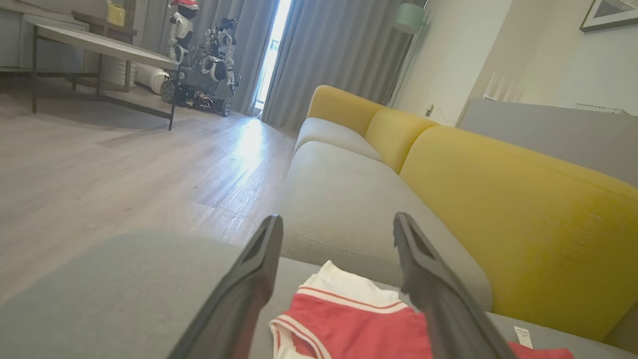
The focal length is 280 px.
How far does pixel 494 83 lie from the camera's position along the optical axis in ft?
5.55

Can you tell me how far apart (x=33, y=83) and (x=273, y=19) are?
2.42 m

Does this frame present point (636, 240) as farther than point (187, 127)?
No

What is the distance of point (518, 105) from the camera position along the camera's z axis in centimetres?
131.9

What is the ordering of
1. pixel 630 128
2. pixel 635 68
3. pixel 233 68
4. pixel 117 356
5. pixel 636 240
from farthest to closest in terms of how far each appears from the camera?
pixel 233 68 > pixel 635 68 > pixel 630 128 > pixel 636 240 > pixel 117 356

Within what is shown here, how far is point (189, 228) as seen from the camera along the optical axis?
1.06m

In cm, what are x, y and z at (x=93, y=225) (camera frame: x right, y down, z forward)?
(-72.3, 15.0, 91.9)

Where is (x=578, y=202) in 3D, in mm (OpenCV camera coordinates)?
(586, 50, 585)

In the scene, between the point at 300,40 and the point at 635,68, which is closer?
the point at 635,68

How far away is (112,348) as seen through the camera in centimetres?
23.7

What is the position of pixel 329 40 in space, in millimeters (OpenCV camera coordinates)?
(127, -1648, 3448)

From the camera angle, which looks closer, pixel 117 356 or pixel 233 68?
pixel 117 356

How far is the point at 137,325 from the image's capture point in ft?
0.87

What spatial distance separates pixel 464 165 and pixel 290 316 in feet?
3.15

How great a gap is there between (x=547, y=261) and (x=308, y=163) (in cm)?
81.8

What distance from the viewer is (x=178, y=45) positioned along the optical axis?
10.258 feet

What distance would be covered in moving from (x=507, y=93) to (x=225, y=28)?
2.77m

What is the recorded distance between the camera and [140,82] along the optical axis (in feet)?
10.23

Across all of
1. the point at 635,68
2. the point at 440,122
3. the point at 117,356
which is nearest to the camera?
the point at 117,356

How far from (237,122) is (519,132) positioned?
2593 mm

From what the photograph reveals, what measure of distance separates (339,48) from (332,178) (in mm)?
2974

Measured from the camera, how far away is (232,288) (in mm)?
74

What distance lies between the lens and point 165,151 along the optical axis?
169.4 cm
